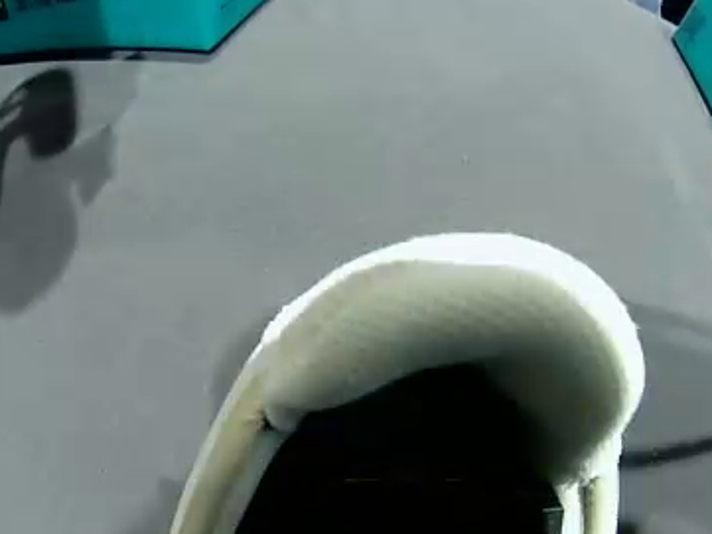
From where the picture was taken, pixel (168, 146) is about 0.205 m away.
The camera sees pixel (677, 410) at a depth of 0.144 m.
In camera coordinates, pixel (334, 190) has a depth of 0.194 m.
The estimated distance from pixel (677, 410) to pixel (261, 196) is 0.222 m.
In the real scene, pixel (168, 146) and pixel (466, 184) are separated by 0.159 m, point to point.
